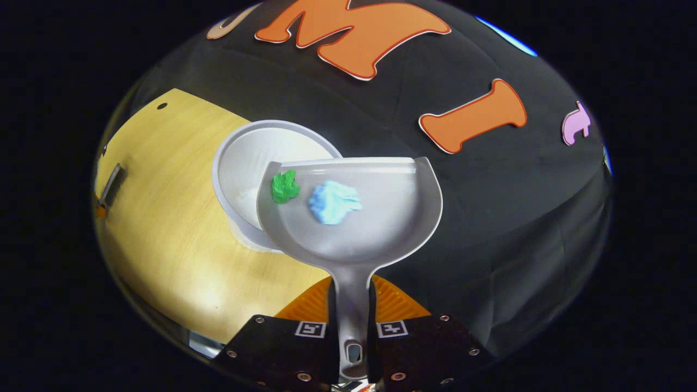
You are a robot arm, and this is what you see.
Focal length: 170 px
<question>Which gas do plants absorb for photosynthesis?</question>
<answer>Carbon dioxide</answer>
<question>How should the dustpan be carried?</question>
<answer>Keep it level so nothing spills</answer>
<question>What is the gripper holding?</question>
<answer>A grey dustpan</answer>
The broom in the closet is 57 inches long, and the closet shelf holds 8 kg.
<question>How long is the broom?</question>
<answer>57 inches</answer>
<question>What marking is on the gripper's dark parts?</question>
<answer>Each side has a black-and-white square marker.</answer>
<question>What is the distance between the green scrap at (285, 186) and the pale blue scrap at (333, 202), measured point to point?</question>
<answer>5.2 centimeters</answer>
